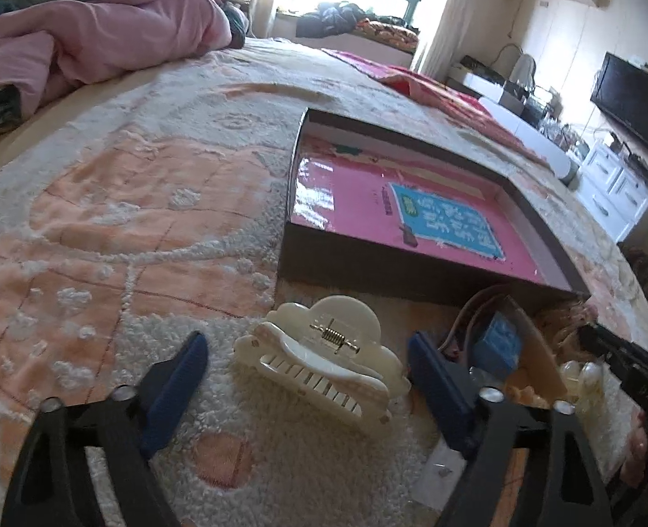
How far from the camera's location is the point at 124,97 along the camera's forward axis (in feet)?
1.04

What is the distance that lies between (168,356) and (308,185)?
0.18m

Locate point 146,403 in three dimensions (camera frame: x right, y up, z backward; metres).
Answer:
(-0.050, -0.040, -0.063)

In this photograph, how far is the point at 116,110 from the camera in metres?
0.28

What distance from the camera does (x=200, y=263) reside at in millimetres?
154

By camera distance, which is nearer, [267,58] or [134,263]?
[134,263]

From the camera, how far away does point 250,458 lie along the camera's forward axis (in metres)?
0.09

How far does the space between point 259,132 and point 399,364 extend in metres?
0.31

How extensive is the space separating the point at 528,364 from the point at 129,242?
10.69 inches

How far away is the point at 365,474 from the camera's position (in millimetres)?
96

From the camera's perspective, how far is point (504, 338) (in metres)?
0.14

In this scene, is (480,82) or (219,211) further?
(480,82)

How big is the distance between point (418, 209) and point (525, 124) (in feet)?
7.01

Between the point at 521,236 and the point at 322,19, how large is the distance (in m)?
2.73

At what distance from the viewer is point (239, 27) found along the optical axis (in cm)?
80.7

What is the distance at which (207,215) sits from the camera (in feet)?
0.61

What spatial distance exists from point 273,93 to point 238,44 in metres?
0.73

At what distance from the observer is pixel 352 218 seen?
22.3 cm

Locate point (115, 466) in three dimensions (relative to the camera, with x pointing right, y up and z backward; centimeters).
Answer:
(-4.5, -4.5, -3.8)

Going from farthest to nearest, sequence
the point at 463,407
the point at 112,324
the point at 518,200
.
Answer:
1. the point at 518,200
2. the point at 112,324
3. the point at 463,407

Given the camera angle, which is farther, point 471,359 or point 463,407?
point 471,359

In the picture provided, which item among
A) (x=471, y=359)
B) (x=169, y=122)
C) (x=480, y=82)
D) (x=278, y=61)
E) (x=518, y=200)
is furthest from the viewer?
(x=480, y=82)

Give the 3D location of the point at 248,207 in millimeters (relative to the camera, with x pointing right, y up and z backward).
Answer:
(-55, 41, -203)
